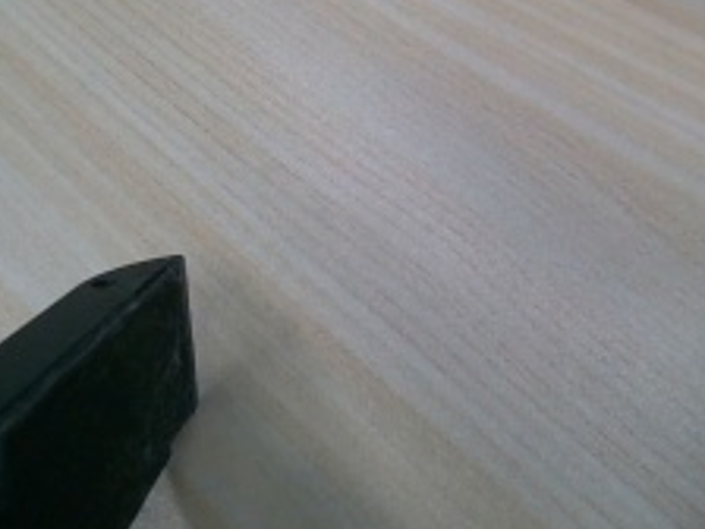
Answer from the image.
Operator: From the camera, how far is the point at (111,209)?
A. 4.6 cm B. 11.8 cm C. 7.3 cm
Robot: B
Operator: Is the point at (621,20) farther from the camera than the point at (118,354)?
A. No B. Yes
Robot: B
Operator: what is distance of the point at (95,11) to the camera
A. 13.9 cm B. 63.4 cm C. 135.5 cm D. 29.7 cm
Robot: A
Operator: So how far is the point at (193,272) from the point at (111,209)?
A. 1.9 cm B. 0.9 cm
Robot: A
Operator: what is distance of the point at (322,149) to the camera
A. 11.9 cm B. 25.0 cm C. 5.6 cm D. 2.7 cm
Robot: A
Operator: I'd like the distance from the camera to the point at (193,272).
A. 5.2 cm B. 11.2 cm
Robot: B
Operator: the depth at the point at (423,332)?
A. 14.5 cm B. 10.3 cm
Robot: B
